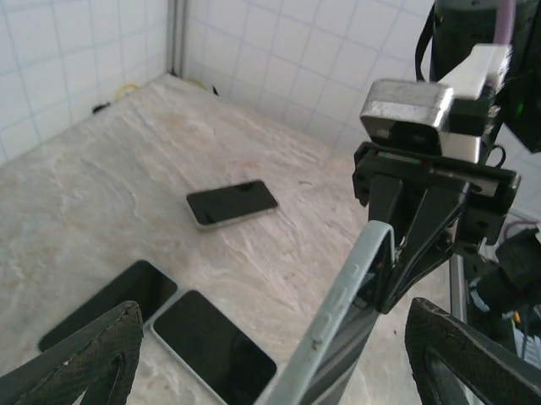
[request] Depth of the case at x=355, y=291 from the viewer?
[reply] 5.4 inches
[request] Range to pixel x=40, y=361?
[reply] 2.4 inches
[request] Work out how far the marble table at x=101, y=169 is from the camera's viewpoint.
[reply] 21.1 inches
[request] Pixel x=151, y=250 is how far from the camera?
[reply] 18.0 inches
[request] Which of these two is further from the camera: pixel x=253, y=80, pixel x=163, y=110?
[reply] pixel x=253, y=80
[request] In this picture, how far from the camera is pixel x=515, y=126?
[reply] 10.3 inches
[request] I'm trying to figure out how much farther back pixel x=73, y=135 is than pixel x=499, y=227. Any idea?
[reply] 14.2 inches
[request] Distance from the case at x=355, y=291 to the marble table at x=101, y=169?
[reply] 20.1 inches
